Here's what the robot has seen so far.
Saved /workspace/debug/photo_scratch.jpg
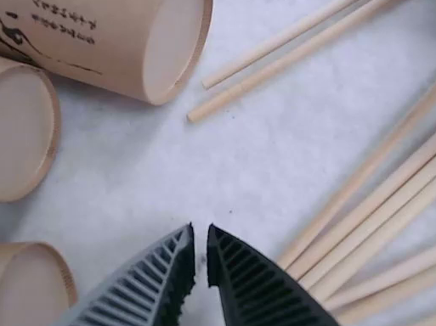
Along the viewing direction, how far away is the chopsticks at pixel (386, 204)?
Depth: 13.9 cm.
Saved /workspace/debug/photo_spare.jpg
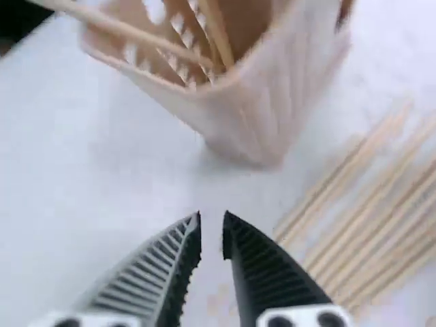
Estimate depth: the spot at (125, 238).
Maybe 24.9 cm.
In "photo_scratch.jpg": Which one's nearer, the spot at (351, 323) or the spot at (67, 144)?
The spot at (351, 323), I think.
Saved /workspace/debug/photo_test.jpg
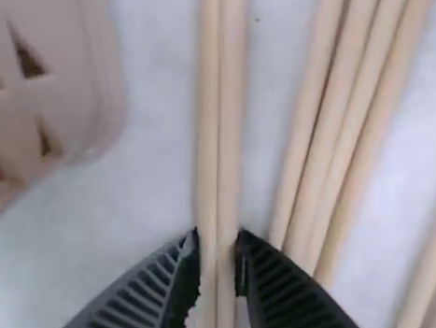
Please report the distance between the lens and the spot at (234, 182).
About 11.0 cm.
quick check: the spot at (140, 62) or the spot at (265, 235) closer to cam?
The spot at (140, 62) is nearer.
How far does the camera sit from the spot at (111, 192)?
11.3 cm.
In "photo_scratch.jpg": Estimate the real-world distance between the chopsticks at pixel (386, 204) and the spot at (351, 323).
About 4.3 cm, straight-line.
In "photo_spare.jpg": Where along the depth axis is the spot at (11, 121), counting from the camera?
It's 29.6 cm away.
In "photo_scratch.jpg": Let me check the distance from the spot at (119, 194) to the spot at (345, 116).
roughly 9.5 cm
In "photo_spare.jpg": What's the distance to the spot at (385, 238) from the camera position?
That's 20.5 cm.
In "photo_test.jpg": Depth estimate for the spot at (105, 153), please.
Somewhere near 10.9 cm.
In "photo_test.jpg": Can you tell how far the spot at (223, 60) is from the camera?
Roughly 9.7 cm.
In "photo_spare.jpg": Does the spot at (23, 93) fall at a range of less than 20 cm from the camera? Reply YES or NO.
NO
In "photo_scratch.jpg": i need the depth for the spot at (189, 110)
About 16.0 cm.
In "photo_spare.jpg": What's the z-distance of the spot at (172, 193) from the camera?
Roughly 24.4 cm.
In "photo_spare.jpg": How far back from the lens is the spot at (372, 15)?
The camera is 23.3 cm from the spot at (372, 15).
